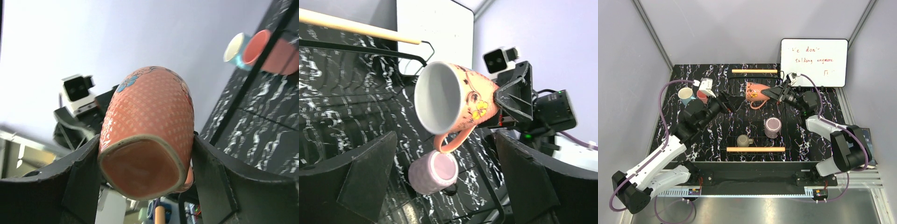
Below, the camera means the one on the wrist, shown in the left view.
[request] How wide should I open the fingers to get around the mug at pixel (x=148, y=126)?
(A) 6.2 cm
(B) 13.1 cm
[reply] A
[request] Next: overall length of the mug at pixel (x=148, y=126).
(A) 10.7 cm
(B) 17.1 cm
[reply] A
